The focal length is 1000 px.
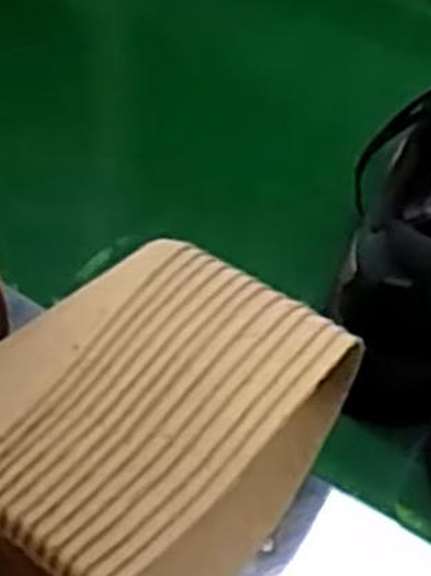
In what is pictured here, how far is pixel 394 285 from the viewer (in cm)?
55.5

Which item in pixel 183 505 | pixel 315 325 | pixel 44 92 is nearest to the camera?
pixel 183 505

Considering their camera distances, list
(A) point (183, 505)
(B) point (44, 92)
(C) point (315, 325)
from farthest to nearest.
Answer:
(B) point (44, 92) → (C) point (315, 325) → (A) point (183, 505)

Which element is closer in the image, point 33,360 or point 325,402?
point 33,360

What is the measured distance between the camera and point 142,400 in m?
0.467

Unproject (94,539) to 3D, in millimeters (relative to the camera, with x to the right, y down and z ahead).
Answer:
(-53, 110, 432)

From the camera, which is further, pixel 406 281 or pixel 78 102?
pixel 78 102

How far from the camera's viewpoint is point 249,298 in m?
0.512

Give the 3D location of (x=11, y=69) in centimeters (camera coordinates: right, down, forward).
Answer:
(-20.2, -21.6, 98.5)

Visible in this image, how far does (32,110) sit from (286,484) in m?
0.592

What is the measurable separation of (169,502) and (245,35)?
0.662 m

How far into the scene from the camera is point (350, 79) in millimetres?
992

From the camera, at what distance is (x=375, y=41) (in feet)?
3.220

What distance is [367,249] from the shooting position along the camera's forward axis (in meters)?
0.602

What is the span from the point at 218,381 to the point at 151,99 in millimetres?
600

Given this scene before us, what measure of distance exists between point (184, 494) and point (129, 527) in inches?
1.12

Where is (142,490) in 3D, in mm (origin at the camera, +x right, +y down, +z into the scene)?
(-33, 90, 444)

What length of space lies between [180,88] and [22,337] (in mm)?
570

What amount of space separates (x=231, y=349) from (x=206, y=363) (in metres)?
0.015

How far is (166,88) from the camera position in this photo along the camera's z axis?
3.326 ft

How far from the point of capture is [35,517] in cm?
43.9

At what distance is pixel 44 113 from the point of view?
1.018m

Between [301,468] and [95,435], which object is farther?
[301,468]
